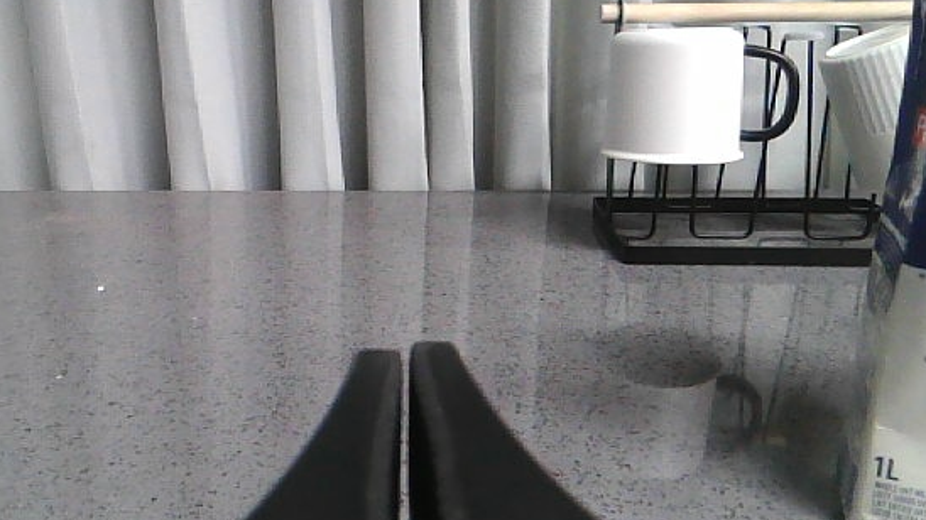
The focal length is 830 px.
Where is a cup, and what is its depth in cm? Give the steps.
Pixel: (676, 78)
Opposite edges: (700, 27), (700, 162)
Span in pixels = 162 - 27 = 135 px
True span ≈ 8.6 cm
Depth = focal length · true span / span in pixels = 830 · 8.6 / 135 = 52.9 cm
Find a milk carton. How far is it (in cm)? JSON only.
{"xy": [901, 475], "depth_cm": 29.2}
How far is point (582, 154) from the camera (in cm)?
77.7
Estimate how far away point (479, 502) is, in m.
0.075
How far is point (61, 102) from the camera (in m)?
0.746
